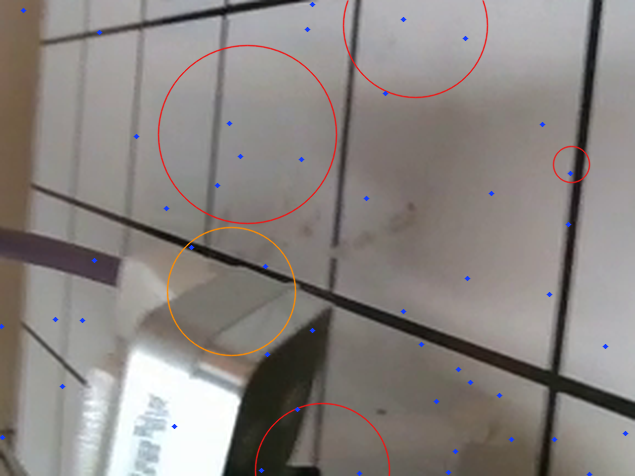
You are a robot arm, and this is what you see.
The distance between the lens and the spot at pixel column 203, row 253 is 37 centimeters.
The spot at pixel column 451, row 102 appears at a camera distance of 23 centimeters.
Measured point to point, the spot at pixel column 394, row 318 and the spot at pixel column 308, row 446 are 7 centimeters apart.
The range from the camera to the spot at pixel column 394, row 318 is 25 centimeters.
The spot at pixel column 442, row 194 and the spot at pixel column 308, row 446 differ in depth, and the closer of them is the spot at pixel column 442, row 194.
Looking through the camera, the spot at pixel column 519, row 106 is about 21 centimeters away.
